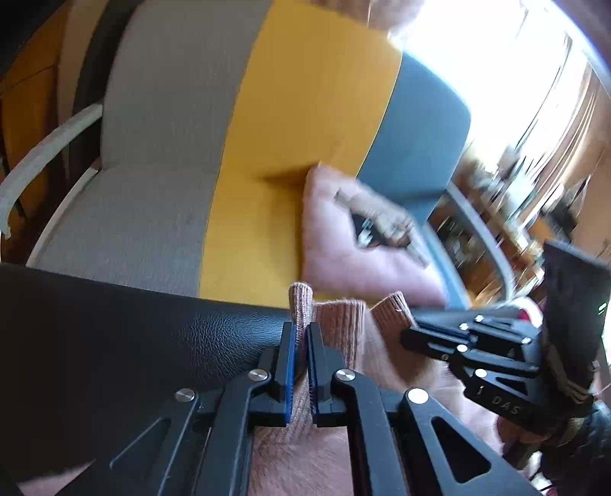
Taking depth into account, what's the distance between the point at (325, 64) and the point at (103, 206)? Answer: approximately 59.7 cm
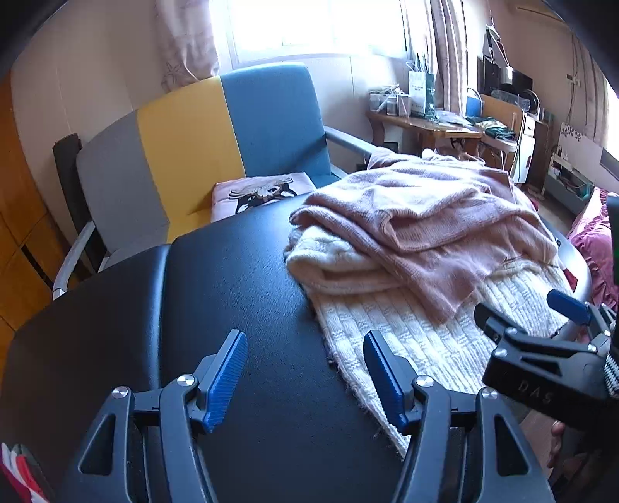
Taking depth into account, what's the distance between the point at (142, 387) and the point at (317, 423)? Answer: approximately 22.6 cm
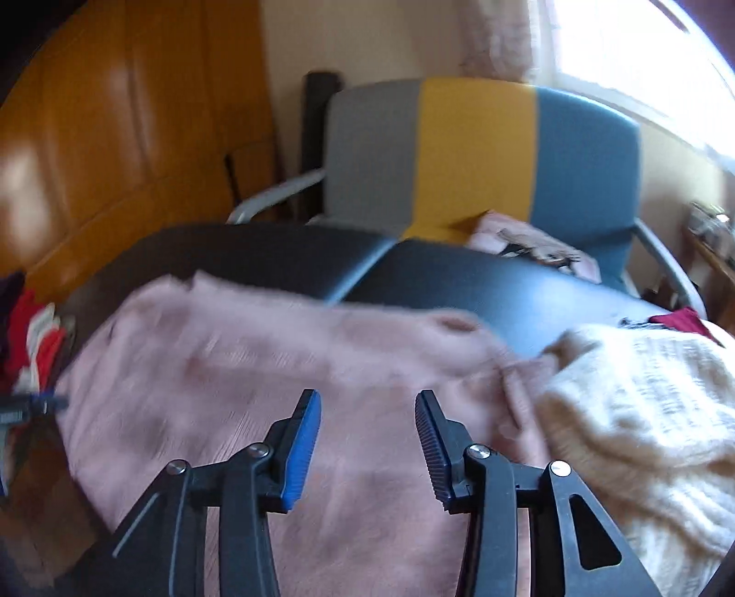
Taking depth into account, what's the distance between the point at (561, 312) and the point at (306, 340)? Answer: approximately 28.1 cm
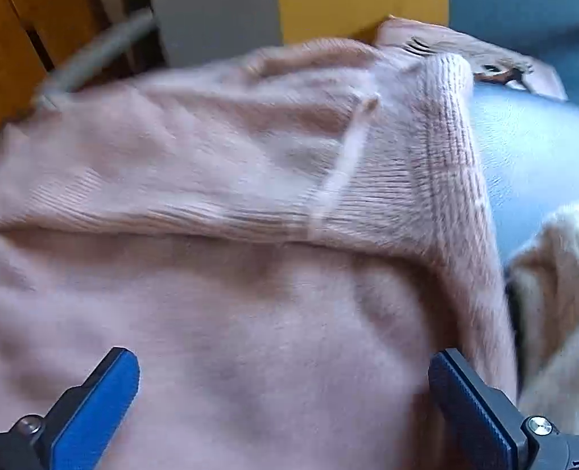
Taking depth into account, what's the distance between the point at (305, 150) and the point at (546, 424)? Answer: approximately 17.4 cm
